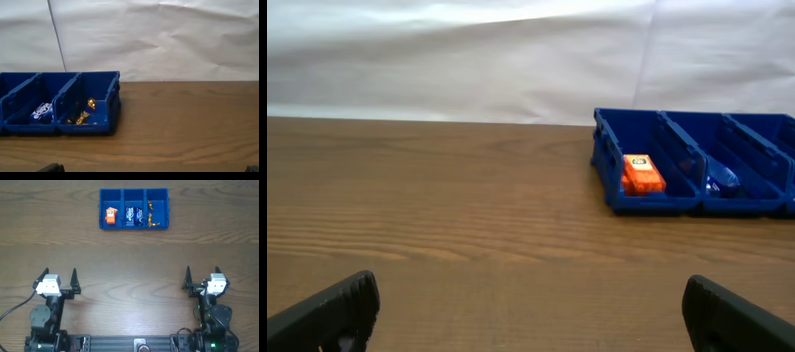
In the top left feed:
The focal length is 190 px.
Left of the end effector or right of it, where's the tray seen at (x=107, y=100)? Left.
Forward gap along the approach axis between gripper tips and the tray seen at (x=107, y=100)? ~245mm.
